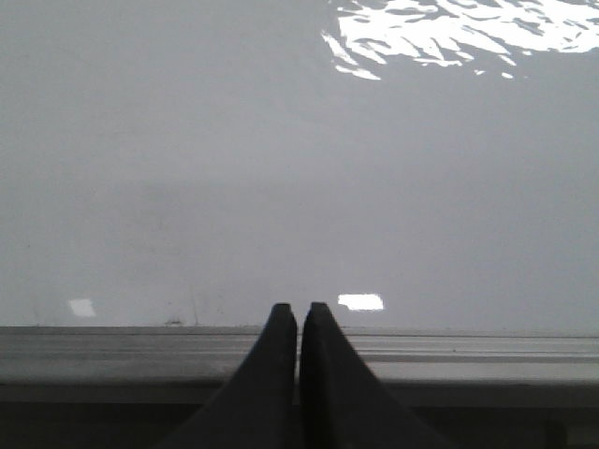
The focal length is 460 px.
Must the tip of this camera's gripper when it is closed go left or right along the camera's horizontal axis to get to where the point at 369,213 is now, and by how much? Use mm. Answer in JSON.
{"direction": "right", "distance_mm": 26}

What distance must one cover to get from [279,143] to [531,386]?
122mm

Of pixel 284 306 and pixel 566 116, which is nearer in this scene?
pixel 284 306

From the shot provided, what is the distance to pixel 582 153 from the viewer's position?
170 millimetres

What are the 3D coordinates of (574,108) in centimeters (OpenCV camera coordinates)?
(10.1, -3.6, 17.2)

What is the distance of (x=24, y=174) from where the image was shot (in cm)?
17.9

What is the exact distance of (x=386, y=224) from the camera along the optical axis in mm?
171

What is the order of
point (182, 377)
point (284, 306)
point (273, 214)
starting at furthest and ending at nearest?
point (273, 214) → point (182, 377) → point (284, 306)

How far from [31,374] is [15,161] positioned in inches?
3.15

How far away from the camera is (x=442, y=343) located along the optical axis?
0.546 ft

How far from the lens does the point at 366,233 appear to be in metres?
0.171

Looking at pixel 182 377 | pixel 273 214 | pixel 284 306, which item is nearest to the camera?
pixel 284 306

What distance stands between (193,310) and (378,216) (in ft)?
0.253

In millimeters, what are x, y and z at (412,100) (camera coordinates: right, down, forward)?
(42, -40, 175)

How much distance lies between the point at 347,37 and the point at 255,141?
5.4 centimetres

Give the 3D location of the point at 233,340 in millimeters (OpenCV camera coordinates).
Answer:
(-24, 49, 169)

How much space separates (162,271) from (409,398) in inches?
3.89

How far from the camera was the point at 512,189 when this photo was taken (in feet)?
0.559

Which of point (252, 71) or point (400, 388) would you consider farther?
point (252, 71)

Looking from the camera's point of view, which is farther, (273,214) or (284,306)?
(273,214)

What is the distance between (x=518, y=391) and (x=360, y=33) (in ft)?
0.460

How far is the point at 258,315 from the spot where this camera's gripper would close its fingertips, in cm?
5.7

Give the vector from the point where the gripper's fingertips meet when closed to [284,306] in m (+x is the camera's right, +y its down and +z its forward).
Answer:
(-0.003, -0.009, -0.004)

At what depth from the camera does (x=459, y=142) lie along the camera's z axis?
173mm

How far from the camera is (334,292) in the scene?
0.558 ft

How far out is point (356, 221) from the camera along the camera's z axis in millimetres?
172

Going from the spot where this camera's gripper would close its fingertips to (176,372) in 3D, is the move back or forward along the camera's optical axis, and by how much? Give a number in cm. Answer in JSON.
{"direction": "forward", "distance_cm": 3.6}
